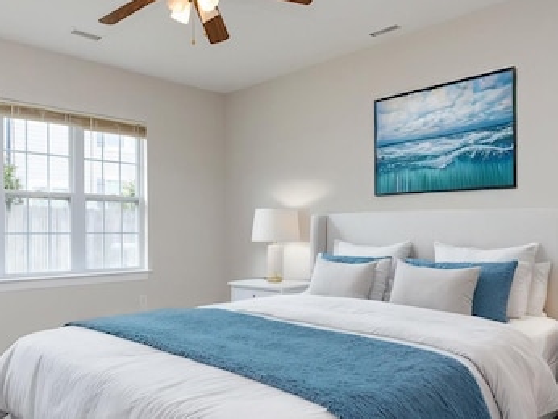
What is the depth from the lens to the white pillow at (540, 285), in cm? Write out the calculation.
Edge pixels: (543, 261), (535, 316)
Actual span across the view ≈ 34.0 cm
Span in the image = √((543 − 535)² + (316 − 261)²) = 56 px
Focal length ≈ 500 px
Depth = focal length × actual span ÷ span in the image = 500 × 34.0 ÷ 56 = 303.6 cm
